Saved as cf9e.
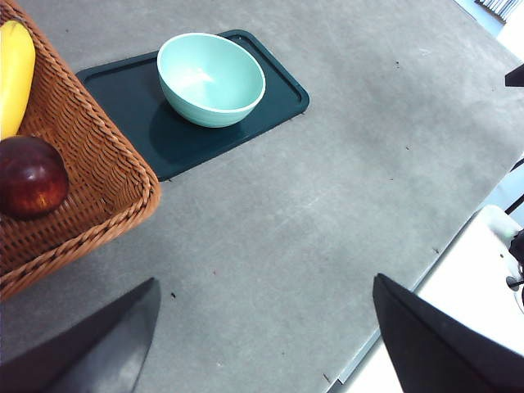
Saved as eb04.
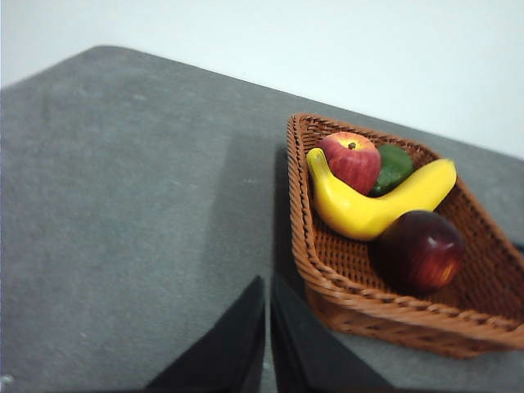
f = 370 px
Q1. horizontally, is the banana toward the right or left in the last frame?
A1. right

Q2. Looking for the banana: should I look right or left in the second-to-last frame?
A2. left

